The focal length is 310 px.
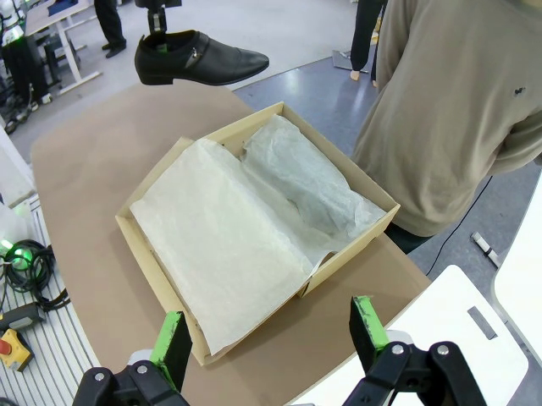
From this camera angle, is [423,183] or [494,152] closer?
[494,152]

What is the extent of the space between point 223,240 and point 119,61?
2902mm

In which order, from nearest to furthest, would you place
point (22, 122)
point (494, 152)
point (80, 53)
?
point (494, 152), point (22, 122), point (80, 53)

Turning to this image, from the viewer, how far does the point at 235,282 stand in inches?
18.30

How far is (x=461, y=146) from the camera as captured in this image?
0.461m

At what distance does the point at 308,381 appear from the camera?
0.446m

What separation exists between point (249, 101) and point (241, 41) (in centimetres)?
100.2

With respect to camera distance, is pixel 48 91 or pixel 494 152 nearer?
pixel 494 152

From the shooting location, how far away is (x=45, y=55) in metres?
2.252

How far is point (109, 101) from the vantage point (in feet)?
2.638

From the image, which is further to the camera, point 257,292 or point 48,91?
point 48,91

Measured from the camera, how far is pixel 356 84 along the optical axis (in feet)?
8.190

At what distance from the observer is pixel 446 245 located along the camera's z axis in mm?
1537

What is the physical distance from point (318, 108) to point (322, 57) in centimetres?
83.4

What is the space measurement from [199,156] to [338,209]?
263 mm

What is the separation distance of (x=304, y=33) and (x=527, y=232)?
3066 mm

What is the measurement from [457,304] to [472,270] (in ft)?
4.437

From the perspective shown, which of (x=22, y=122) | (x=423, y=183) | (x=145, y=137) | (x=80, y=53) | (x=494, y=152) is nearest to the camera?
(x=494, y=152)

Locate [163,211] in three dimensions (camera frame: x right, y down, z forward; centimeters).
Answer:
(-20.2, 0.2, 54.8)

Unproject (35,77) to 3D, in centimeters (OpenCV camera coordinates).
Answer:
(-210.0, -118.3, 195.9)

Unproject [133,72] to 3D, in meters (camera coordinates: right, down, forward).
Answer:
(-1.254, -1.250, 2.391)

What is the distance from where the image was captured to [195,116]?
0.767 metres

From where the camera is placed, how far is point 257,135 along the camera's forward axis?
24.74 inches
